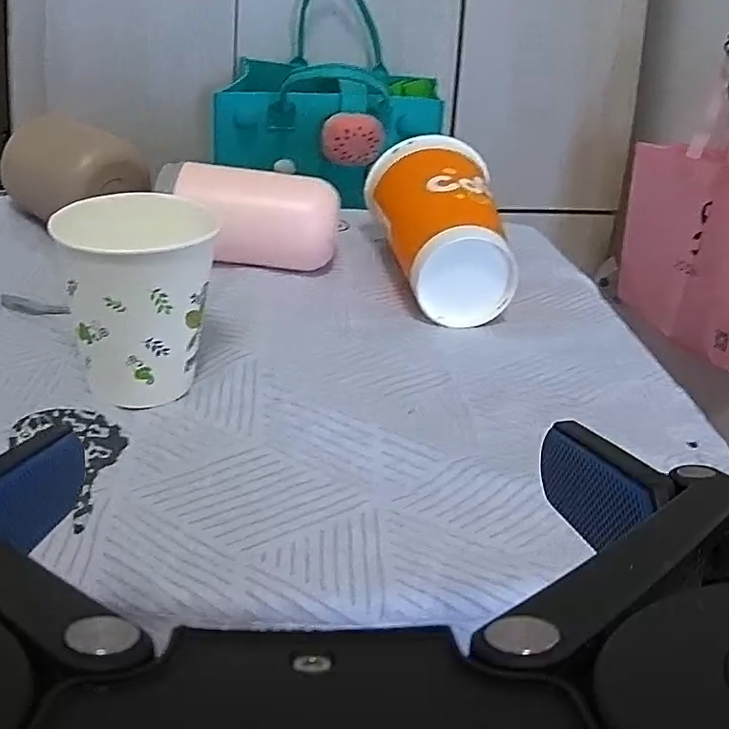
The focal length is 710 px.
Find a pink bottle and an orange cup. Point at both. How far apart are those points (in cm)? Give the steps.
Pink bottle: at (270, 227), depth: about 43.5 cm
Orange cup: at (447, 225), depth: about 39.4 cm
Difference across the image: about 10.1 cm
Depth difference = 43.5 - 39.4 = 4.1 cm
Straight-line distance = sqrt(difference across the image^2 + depth difference^2) = sqrt(10.1^2 + 4.1^2) = 10.9 cm
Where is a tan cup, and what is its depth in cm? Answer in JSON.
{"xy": [70, 173], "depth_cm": 44.0}
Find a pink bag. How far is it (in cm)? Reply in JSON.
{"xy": [704, 249], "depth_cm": 85.3}
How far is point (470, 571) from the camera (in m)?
0.228
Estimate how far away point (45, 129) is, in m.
0.480
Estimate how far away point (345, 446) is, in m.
0.292
